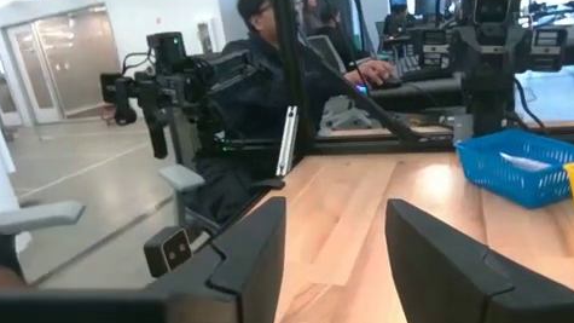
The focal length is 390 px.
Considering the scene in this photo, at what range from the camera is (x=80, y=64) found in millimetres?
4181

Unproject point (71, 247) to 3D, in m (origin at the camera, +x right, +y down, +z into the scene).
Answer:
(-1.308, 0.521, 2.470)

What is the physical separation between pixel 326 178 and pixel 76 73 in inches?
168.17

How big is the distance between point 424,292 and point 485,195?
51.6 cm

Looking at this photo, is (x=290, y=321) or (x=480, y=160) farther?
(x=480, y=160)

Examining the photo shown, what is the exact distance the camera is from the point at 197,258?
2.84 inches

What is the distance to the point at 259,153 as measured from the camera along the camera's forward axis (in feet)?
2.889

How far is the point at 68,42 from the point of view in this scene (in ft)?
13.477

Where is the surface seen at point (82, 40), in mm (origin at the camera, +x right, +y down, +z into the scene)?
(-2136, -1269, 4152)

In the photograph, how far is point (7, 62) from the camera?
12.965ft

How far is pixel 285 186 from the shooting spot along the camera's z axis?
686 millimetres

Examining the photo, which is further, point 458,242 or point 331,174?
point 331,174

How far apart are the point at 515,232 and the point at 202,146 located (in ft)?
2.259

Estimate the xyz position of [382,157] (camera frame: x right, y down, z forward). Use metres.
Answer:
(0.182, -0.007, 0.741)

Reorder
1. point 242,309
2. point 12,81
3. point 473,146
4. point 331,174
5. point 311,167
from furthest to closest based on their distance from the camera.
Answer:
point 12,81 → point 311,167 → point 331,174 → point 473,146 → point 242,309

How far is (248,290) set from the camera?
66mm

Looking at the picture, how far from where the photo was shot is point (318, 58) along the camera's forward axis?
0.765 meters

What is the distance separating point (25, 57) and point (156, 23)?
1.323 m

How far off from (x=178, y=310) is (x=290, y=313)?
1.187ft

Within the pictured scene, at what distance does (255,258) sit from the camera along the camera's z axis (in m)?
0.072

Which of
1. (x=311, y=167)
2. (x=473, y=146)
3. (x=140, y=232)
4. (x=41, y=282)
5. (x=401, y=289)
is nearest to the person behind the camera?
(x=401, y=289)

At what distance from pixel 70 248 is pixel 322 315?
2509 millimetres

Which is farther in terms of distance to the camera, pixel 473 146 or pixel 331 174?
pixel 331 174
